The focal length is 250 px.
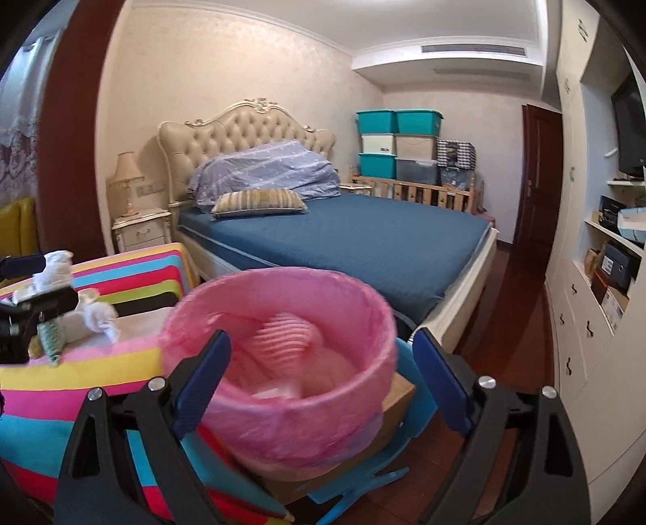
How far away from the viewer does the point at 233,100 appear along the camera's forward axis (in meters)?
1.909

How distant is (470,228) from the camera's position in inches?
50.78

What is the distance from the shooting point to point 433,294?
2.063 feet

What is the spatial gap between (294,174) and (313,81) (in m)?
1.667

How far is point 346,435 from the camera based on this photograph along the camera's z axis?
15.9 cm

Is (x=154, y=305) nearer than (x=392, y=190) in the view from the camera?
Yes

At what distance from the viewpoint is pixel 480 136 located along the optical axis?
2684 millimetres

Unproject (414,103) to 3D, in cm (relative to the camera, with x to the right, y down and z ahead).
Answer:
(150.2, -263.9, 322.1)

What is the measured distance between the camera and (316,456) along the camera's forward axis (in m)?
0.153

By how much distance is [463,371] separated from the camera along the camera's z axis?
73 mm

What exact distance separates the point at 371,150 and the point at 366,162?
0.648 ft

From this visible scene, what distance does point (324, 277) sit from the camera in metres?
0.327

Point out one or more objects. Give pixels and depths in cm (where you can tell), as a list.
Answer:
- scrap (289,329): 32.5 cm
- bin (283,364)
- brown box (396,404)
- counter (81,388)
- wooden floor (513,323): 134.6 cm
- tissues (97,315)

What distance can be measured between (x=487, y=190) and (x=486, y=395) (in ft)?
12.638

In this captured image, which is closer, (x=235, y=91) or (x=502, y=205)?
(x=235, y=91)

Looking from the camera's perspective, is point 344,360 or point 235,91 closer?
point 344,360

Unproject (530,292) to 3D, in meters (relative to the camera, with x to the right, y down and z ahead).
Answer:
(1.971, 0.250, 1.727)

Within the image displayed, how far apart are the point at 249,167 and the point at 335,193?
2.920ft
